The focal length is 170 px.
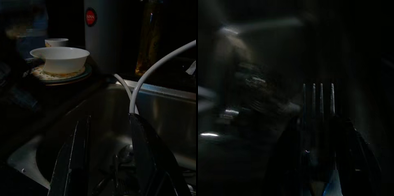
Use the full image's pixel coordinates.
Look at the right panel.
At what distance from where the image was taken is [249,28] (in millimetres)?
523

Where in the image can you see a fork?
(318, 102)

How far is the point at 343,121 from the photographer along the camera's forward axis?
0.091 meters

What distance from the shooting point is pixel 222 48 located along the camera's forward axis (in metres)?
0.504

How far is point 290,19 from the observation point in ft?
1.693

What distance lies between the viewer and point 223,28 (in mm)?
504

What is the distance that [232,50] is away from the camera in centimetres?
50.9

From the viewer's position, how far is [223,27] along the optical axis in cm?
50.3

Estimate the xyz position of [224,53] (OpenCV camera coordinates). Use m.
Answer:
(-0.214, -0.132, 0.502)

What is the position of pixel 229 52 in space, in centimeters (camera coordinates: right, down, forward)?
(-20.0, -13.8, 50.6)

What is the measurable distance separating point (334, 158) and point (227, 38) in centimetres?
53.4

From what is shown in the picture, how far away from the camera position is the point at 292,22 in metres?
0.518
